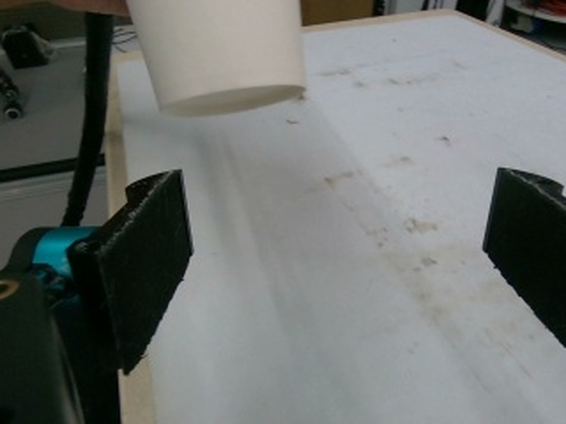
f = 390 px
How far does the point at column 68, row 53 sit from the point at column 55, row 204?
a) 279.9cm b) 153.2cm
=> b
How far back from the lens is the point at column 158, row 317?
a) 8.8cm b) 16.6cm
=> a
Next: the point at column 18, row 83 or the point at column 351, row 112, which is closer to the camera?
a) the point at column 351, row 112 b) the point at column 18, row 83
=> a
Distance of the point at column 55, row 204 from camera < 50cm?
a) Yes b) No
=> b
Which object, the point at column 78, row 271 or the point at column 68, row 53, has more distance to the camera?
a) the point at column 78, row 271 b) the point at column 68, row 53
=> b
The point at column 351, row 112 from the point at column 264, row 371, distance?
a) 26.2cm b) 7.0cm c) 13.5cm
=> a
